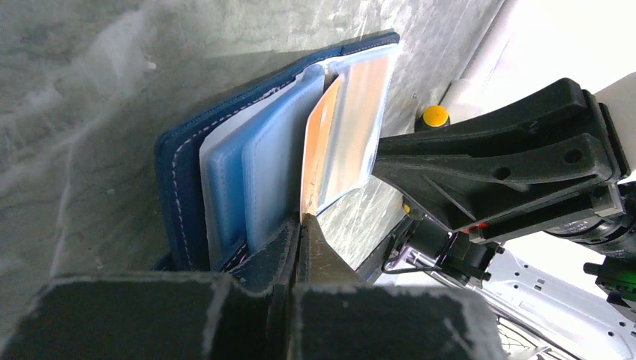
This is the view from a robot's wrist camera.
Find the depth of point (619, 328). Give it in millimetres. It's about 401 millimetres away.
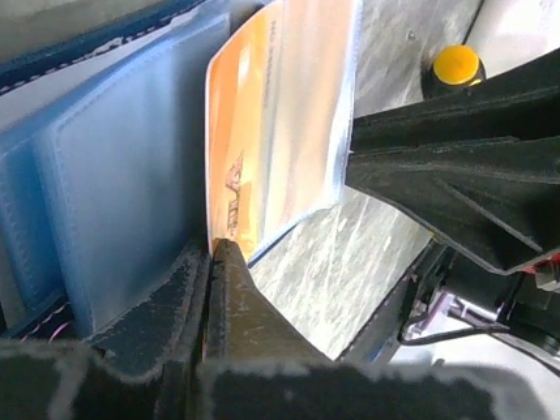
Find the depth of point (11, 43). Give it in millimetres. It's about 91 millimetres away.
